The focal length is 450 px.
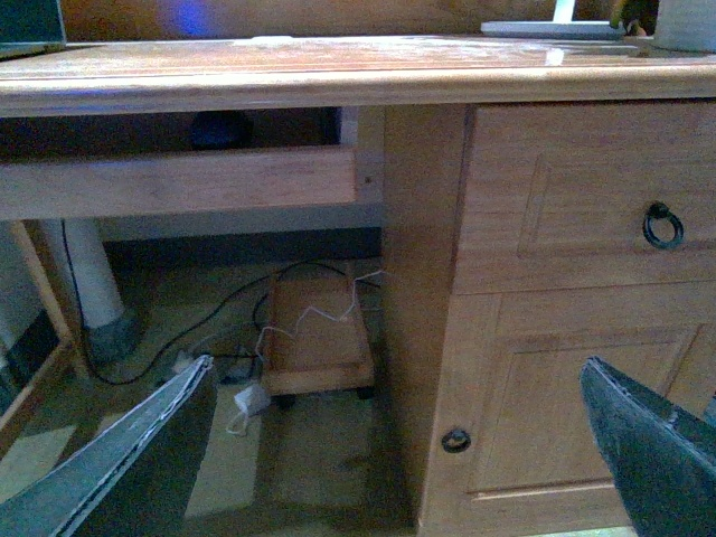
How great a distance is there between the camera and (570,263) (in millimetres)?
472

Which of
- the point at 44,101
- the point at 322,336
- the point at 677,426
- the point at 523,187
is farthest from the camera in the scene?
the point at 322,336

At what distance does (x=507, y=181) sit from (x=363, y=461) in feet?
2.26

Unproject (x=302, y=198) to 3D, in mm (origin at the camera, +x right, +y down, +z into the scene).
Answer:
(-53, -71, 421)

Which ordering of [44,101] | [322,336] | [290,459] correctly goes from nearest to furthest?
[44,101] < [290,459] < [322,336]

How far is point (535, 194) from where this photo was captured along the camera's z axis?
422mm

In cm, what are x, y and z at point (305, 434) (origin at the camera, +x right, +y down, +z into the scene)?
(-11.4, 35.1, 96.9)

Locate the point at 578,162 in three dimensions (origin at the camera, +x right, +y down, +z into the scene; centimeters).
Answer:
(20.4, -10.3, 40.9)

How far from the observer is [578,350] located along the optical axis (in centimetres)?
54.8

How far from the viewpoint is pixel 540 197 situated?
1.395 feet

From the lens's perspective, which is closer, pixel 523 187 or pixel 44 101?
pixel 44 101

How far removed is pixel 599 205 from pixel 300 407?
80.3cm

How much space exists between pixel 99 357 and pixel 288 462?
2.120 ft

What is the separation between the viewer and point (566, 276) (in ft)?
1.58

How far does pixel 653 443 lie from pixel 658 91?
389 mm

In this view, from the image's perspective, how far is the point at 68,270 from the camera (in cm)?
108.3

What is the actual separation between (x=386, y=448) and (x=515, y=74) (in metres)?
0.78

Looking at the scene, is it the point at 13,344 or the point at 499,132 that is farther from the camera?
the point at 13,344

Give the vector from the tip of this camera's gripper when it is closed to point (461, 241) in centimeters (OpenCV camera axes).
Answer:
(9.5, -5.5, 34.5)

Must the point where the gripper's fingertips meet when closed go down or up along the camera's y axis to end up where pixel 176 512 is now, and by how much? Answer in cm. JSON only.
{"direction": "down", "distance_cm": 2.3}

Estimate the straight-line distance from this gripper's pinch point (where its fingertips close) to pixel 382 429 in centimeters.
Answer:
92.7

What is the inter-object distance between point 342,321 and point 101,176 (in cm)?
90.3

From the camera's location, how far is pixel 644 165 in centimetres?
41.6

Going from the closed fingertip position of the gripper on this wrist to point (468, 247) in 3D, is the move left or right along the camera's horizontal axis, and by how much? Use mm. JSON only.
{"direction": "right", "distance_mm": 103}

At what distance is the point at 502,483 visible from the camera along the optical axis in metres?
0.68

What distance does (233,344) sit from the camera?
124.9 centimetres
